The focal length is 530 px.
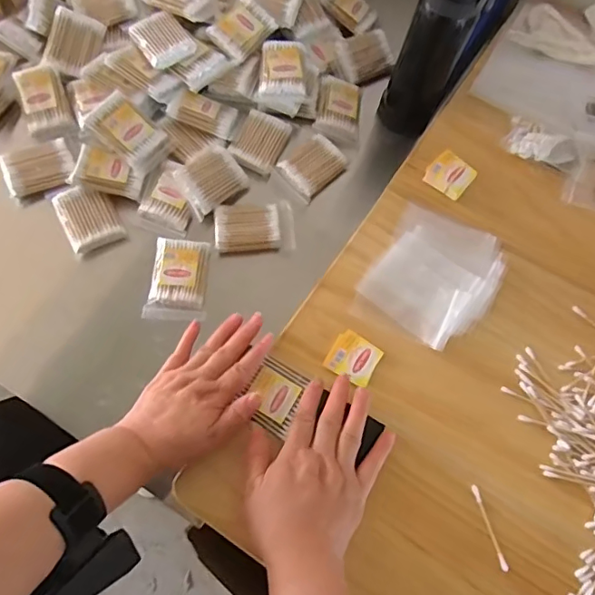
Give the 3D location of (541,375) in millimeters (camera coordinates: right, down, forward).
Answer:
(243, 78, 525)

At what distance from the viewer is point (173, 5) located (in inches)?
25.30

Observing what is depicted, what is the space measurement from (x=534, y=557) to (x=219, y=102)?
23.42 inches

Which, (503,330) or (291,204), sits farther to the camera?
(291,204)

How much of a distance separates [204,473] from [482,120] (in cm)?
50.2

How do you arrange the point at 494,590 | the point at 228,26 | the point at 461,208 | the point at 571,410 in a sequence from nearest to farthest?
the point at 494,590 < the point at 571,410 < the point at 461,208 < the point at 228,26

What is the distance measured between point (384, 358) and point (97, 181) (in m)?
0.368

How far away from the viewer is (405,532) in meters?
0.462

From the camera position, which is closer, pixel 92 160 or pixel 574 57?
pixel 92 160

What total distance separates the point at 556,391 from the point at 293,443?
0.269 m

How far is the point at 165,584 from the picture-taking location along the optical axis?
2.864ft

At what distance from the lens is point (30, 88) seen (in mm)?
618

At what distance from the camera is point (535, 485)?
490 millimetres

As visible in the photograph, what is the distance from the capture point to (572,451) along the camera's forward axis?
498 mm

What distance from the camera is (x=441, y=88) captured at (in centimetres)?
61.4

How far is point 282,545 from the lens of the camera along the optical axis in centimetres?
40.3

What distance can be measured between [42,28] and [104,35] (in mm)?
74

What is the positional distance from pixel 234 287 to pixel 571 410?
371 mm

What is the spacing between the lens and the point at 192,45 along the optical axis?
2.063 ft

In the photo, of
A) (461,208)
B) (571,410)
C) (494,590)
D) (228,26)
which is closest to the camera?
(494,590)

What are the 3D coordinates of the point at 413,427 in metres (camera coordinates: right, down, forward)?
(0.110, 0.124, 0.500)

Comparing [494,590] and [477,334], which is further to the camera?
[477,334]

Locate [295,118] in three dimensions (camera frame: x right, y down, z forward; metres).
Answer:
(-0.003, -0.224, 0.658)
